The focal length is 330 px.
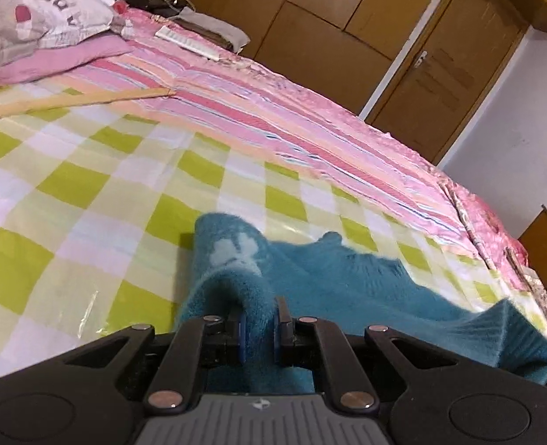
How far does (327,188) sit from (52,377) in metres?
0.473

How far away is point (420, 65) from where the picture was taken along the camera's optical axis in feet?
7.801

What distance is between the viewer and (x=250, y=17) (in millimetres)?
1755

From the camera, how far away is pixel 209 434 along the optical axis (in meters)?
0.049

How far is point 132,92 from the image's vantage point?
1.567 feet

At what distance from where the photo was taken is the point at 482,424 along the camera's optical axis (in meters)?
0.046

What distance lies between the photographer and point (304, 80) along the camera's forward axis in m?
2.019

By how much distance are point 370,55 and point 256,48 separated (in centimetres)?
74.8

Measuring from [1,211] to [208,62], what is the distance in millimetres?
744

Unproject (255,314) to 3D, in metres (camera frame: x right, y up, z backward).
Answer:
(-0.007, -0.037, -0.130)

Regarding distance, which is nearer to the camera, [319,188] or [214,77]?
[319,188]

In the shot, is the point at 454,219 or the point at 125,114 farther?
the point at 454,219

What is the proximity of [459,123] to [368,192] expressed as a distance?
280.8 centimetres

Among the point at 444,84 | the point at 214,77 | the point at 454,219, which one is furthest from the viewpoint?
the point at 444,84

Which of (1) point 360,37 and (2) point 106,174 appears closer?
(2) point 106,174

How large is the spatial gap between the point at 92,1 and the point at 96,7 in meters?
0.021

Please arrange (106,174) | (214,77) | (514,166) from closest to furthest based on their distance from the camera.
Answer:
(106,174), (214,77), (514,166)

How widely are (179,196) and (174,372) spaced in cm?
25.9

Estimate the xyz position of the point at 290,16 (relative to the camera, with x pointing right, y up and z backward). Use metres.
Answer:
(0.119, 1.282, -1.756)

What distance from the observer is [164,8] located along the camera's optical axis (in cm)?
105.2

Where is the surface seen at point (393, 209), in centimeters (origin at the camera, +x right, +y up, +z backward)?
(22.7, 2.5, -59.4)

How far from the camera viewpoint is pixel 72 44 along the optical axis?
1.451 ft

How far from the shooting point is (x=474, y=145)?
2.643m
